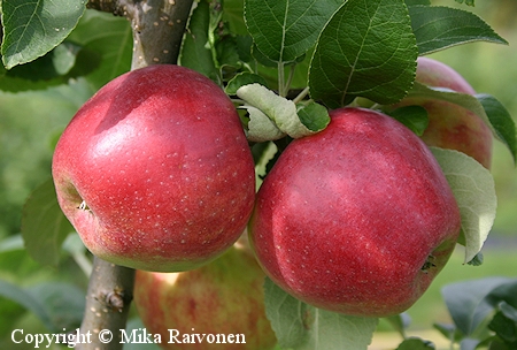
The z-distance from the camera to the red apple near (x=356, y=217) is 33 cm.
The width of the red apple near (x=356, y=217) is 7 cm.
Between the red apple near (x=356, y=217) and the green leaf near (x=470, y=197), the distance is 6 cm.
